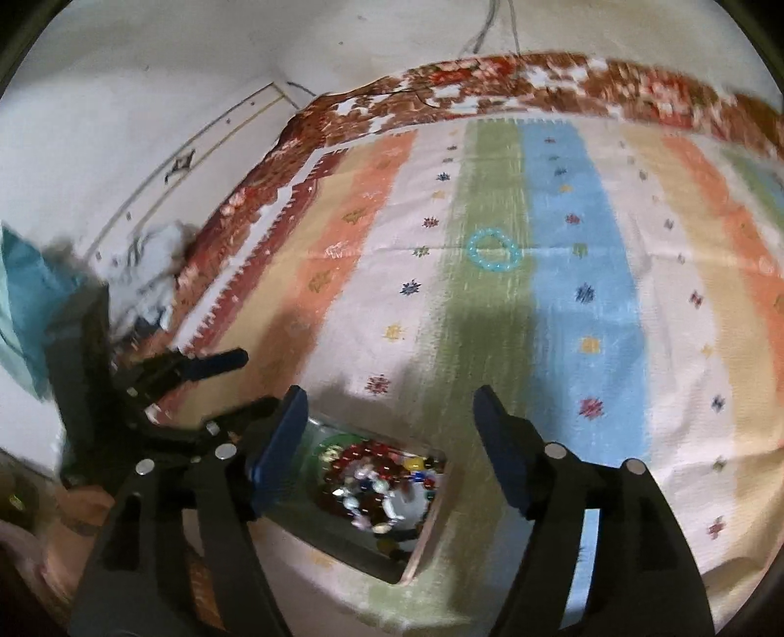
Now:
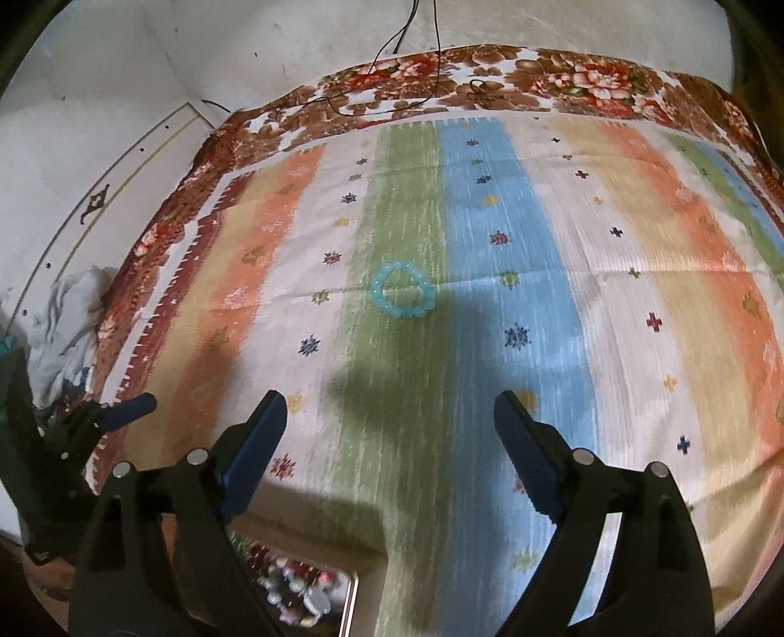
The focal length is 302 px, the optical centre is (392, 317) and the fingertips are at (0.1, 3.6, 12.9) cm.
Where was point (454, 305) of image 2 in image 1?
[535, 266]
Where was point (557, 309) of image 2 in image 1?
[618, 278]
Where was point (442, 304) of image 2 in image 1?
[526, 264]
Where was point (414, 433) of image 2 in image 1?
[499, 362]
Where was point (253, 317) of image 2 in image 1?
[355, 264]
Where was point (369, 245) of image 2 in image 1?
[463, 215]
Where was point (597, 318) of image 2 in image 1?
[649, 289]
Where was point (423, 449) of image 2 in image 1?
[506, 374]
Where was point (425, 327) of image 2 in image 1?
[511, 280]
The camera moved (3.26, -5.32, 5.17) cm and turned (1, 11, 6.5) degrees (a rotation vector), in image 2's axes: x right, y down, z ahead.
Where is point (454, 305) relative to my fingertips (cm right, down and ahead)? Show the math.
Same point in image 1: (535, 266)
Lens distortion: too large to triangulate
Estimated depth ≈ 26.9 cm
Right of the camera = (x - centre x) * depth / focal length = (454 - 392) * 26.9 / 302 = 5.5 cm
Down from the camera = (y - centre y) * depth / focal length = (305 - 317) * 26.9 / 302 = -1.1 cm
From the fingertips = (right, down, depth) - fingertips = (5.5, -1.1, 26.9) - (0.1, 3.6, 12.9) = (5.4, -4.7, 14.0) cm
If I closed now, would that point be between the fingertips? no
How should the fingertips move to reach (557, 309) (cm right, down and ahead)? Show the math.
Same point in image 1: (618, 278)
Lens distortion: too large to triangulate
Estimated depth ≈ 23.7 cm
Right of the camera ≈ 14.6 cm
Down from the camera ≈ -0.6 cm
From the fingertips = (right, down, depth) - fingertips = (14.6, -0.6, 23.7) - (0.1, 3.6, 12.9) = (14.5, -4.2, 10.8) cm
If I closed now, would that point be between the fingertips? no
